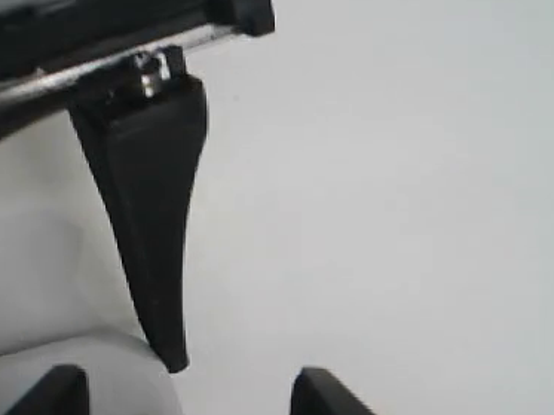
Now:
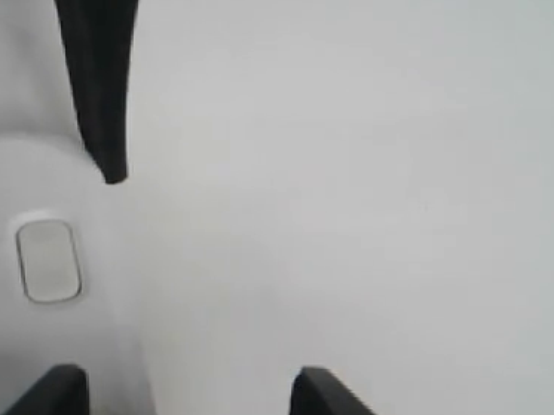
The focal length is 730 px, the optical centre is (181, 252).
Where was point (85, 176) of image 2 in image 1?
[150, 370]
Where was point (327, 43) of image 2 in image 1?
[352, 196]
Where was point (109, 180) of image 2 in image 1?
[171, 370]
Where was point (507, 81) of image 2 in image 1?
[527, 209]
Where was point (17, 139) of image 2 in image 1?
[87, 343]
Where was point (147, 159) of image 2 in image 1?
[201, 331]
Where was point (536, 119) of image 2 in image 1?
out of view
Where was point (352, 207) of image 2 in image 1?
[398, 353]
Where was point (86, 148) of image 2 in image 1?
[149, 341]
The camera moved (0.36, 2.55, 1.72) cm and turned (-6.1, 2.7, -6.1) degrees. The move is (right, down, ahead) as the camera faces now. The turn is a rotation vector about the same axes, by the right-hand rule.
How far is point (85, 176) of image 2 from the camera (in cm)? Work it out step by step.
In image 1: (150, 370)
Lens distortion: small
Corrected for the turn = (150, 370) rotated by (6.1, -2.7, 6.1) degrees = (108, 286)
Shift in y = 286 - 176 = 110 px
Pixels from centre = 286 - 252 = 34 px
Depth = (focal length · move down - pixels from centre · move ahead) / shift = (730 · 2.55 - 34 · 1.72) / 110 = (1861.5 - 58.48) / 110 = 1803.02 / 110 = 16.4 cm
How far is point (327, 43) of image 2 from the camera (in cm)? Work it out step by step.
In image 1: (352, 196)
Lens distortion: small
Corrected for the turn = (352, 196) rotated by (6.1, -2.7, 6.1) degrees = (327, 135)
Shift in y = 135 - 43 = 92 px
Pixels from centre = 135 - 252 = -117 px
Depth = (focal length · move down - pixels from centre · move ahead) / shift = (730 · 2.55 - (-117) · 1.72) / 92 = (1861.5 - (-201.24)) / 92 = 2062.74 / 92 = 22.4 cm
